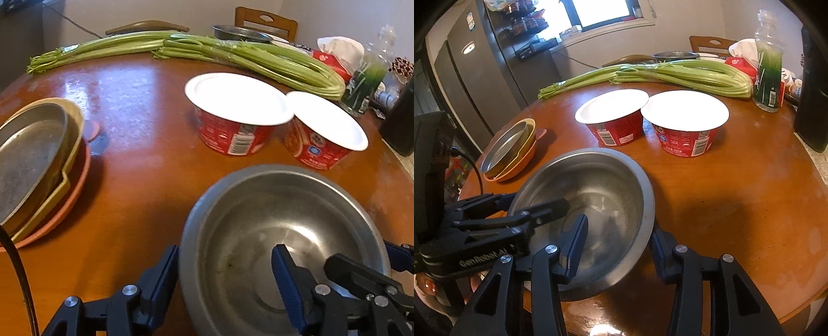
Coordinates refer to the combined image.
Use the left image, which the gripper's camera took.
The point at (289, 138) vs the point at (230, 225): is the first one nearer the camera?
nope

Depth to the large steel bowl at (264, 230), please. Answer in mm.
145mm

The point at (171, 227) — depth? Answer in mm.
150mm

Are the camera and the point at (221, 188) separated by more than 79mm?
yep

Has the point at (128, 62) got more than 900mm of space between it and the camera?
nope

